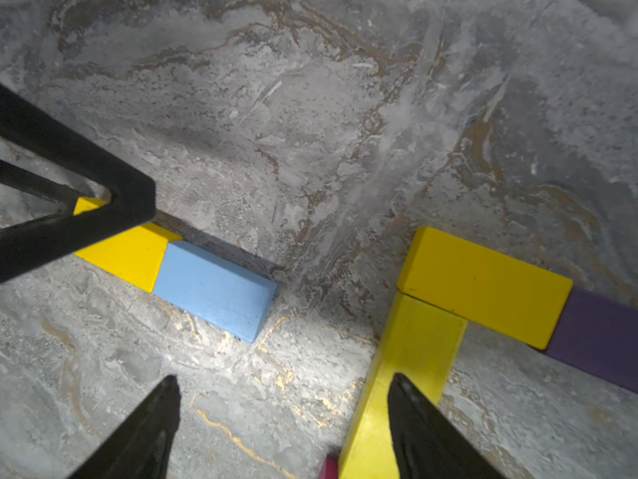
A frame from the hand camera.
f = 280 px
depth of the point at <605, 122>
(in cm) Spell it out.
Fifteen centimetres.
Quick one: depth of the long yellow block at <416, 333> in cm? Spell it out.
Fourteen centimetres.
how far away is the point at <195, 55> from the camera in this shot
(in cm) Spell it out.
Sixteen centimetres.
